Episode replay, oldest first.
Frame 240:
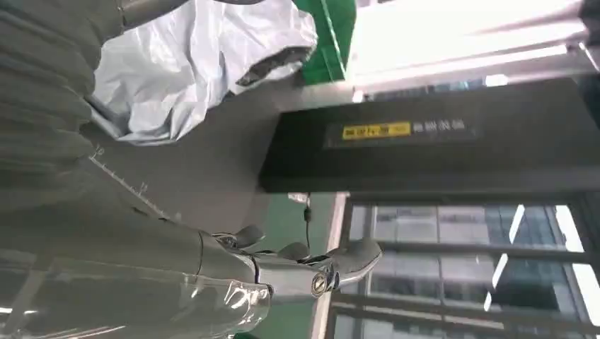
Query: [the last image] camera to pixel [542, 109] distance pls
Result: 34.3 cm
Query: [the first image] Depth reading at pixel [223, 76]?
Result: 29.2 cm
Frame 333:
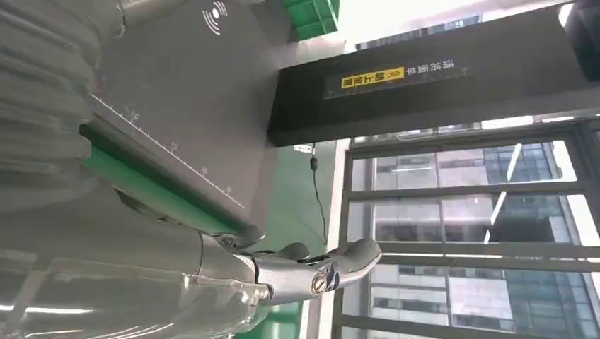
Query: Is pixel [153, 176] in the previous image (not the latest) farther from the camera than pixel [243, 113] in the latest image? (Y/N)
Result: N
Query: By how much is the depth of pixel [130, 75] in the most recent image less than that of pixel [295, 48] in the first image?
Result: 8.2 cm
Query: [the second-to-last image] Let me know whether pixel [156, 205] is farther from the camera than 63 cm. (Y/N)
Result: N
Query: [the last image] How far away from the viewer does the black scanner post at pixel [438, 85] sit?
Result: 38.9 cm
